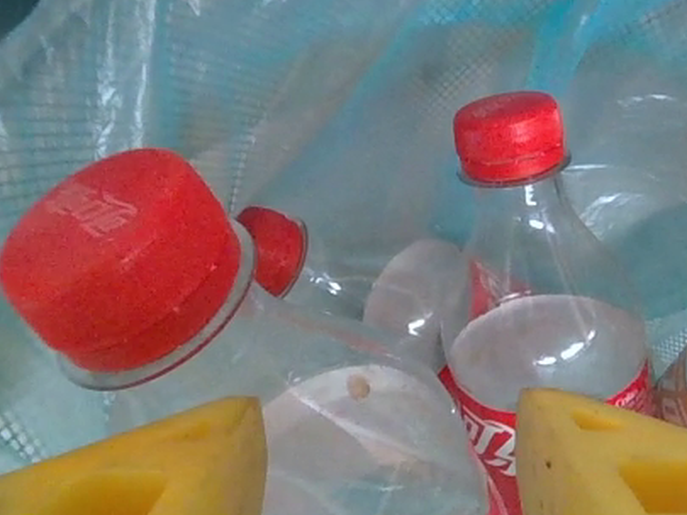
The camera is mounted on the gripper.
Question: Robot, how far up or down in your own frame do you need to shift to line up with the red cap at pixel (511, 139)? Roughly is fine. Tell me briefly.
Answer: Estimate: 2 mm up.

Question: Determine if the end effector, advanced 50 mm along its pointing direction, would still be short of the red cap at pixel (511, 139). Return a boolean.
Answer: true

Question: does the gripper need to shift left to line up with the red cap at pixel (511, 139)
Return a boolean.
Answer: false

